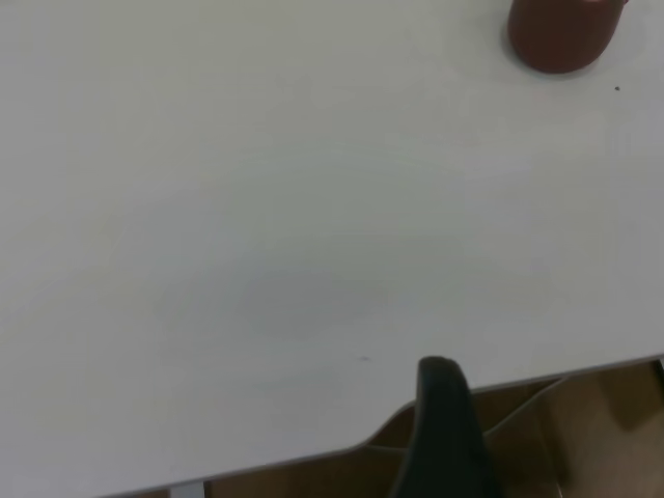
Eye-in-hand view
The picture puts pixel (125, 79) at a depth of twenty-three inches.
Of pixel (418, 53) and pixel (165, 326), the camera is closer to pixel (165, 326).
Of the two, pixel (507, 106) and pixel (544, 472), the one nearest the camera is pixel (507, 106).
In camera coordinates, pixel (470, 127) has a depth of twenty-two inches.
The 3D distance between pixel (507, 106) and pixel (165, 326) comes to fourteen inches.
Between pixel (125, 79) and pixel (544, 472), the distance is forty-four inches.
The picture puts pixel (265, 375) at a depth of eighteen inches.
